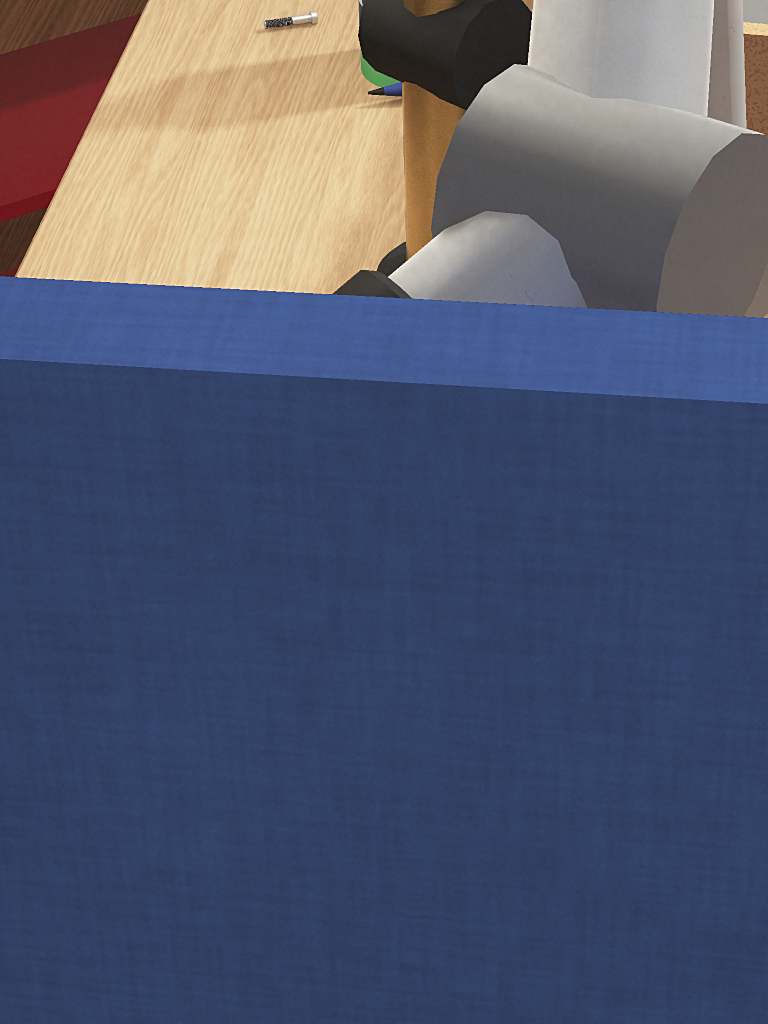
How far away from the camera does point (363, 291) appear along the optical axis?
80.9 cm

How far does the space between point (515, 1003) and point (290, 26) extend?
1.124 metres

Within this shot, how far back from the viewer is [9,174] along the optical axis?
226.0 cm

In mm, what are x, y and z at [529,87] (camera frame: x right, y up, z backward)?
(46, 135, -828)

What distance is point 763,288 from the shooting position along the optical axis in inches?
42.64

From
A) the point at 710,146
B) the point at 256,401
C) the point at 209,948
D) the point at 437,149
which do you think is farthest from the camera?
the point at 437,149

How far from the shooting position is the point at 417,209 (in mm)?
1162

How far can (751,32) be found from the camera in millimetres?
1187

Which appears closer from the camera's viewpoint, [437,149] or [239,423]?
[239,423]

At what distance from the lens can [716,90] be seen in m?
1.017

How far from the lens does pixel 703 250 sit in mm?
806

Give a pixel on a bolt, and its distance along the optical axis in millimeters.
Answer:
(292, 20), 1464 millimeters

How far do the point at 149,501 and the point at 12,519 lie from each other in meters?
0.020

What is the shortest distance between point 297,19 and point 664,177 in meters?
0.710

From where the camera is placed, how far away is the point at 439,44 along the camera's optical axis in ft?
3.593

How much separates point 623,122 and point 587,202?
3.0cm

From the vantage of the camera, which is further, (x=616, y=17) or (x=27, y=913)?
(x=616, y=17)

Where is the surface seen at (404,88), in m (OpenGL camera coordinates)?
(0.009, 0.184, -1.133)
